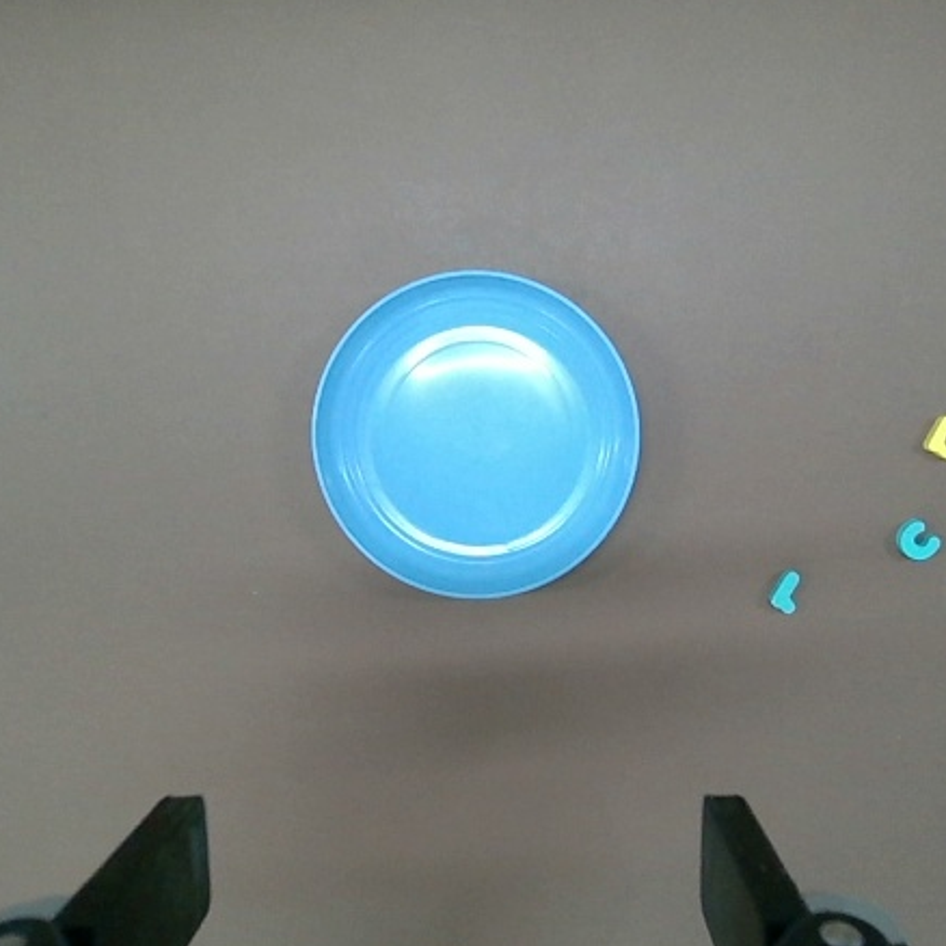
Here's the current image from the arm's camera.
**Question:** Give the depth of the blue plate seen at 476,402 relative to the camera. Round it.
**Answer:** approximately 52 centimetres

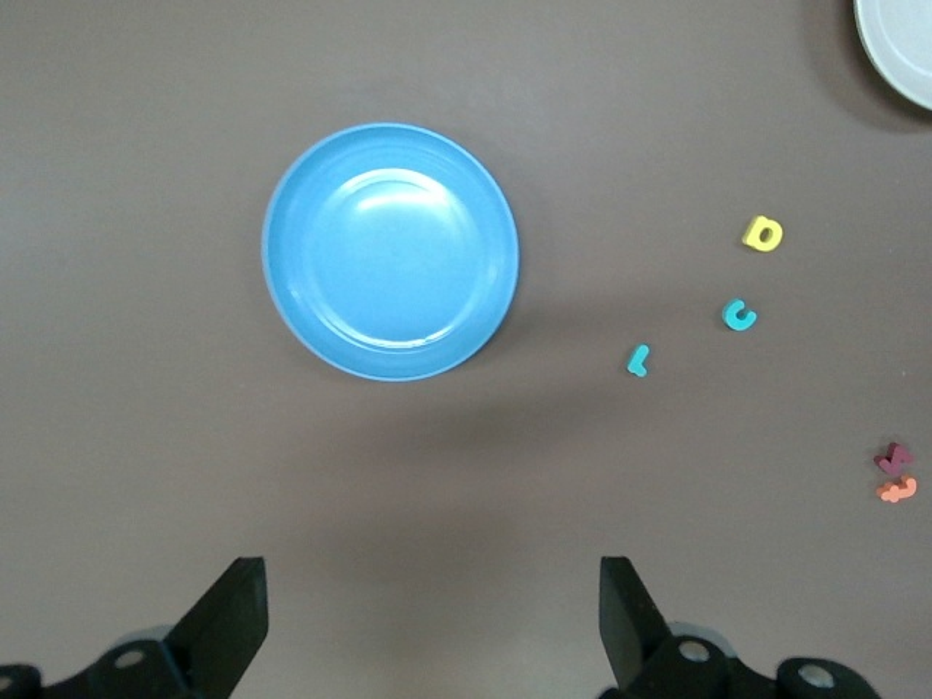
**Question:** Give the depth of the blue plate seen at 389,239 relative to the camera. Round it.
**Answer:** approximately 45 centimetres

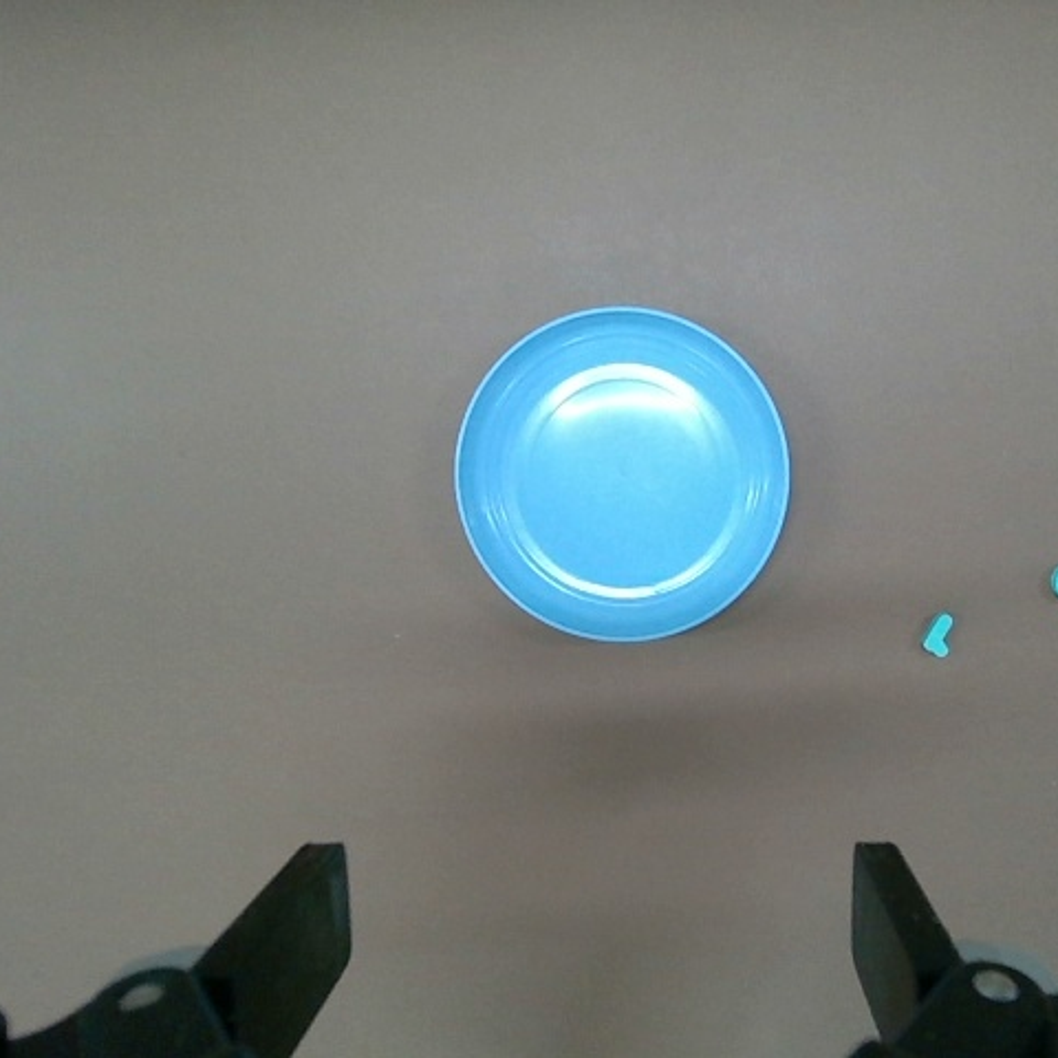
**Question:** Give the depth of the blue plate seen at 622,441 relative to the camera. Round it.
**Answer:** approximately 52 centimetres

